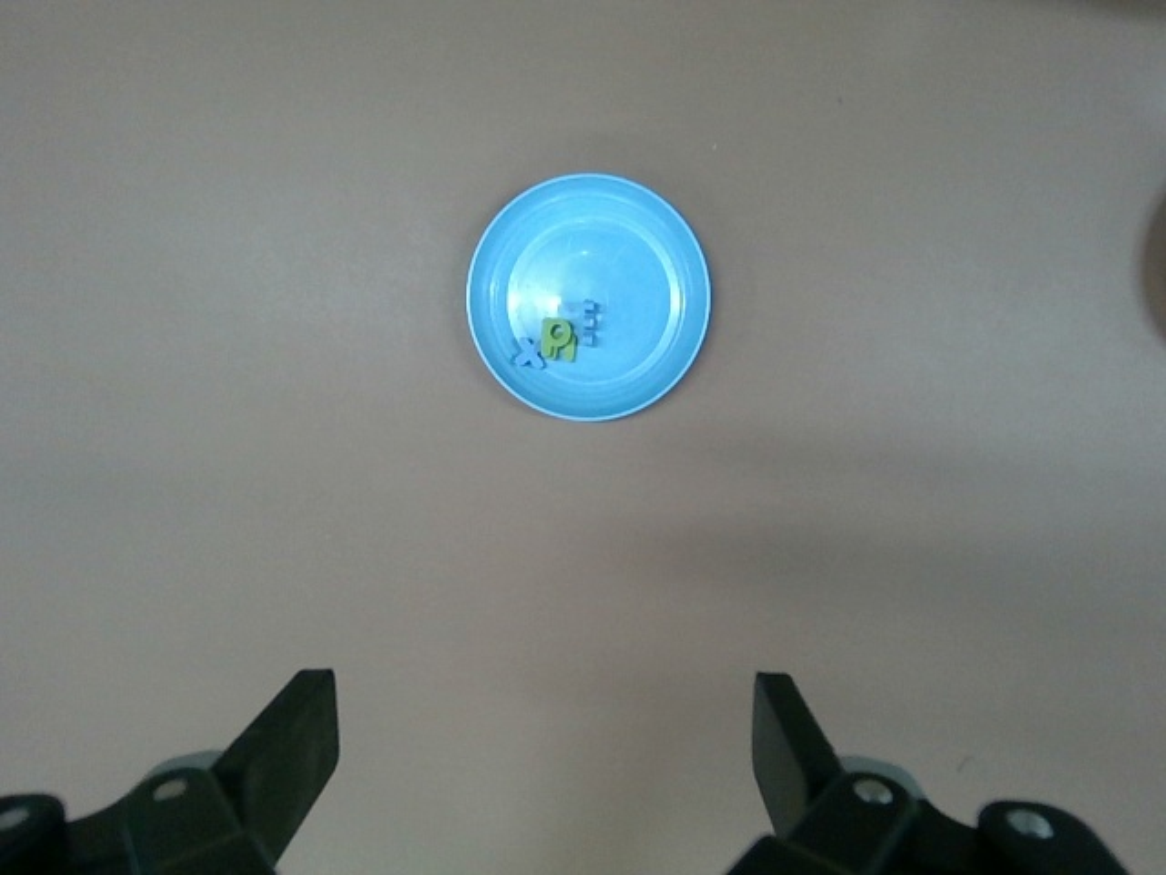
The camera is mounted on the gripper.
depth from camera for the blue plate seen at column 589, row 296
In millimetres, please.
594 millimetres from the camera.
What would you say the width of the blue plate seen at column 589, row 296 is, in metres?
Just about 0.199 metres.
